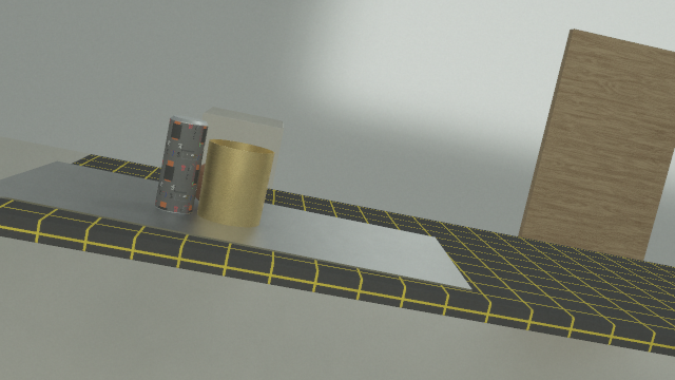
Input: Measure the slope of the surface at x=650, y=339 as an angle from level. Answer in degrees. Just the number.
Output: 89
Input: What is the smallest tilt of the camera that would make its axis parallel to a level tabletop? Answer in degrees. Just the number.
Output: 8
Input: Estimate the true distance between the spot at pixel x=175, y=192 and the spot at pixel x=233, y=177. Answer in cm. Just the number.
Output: 8.2
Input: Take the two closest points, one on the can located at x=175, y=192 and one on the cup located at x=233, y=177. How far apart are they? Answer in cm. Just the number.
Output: 0.7
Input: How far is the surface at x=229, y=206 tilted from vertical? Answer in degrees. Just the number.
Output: 1
